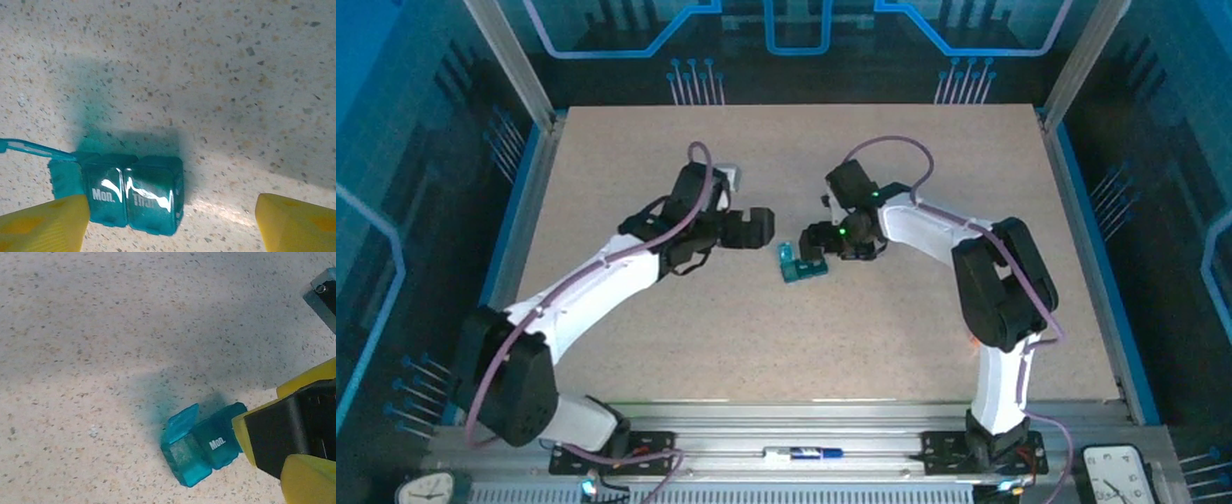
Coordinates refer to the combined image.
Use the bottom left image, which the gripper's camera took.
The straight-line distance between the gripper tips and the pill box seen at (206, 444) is 166 millimeters.
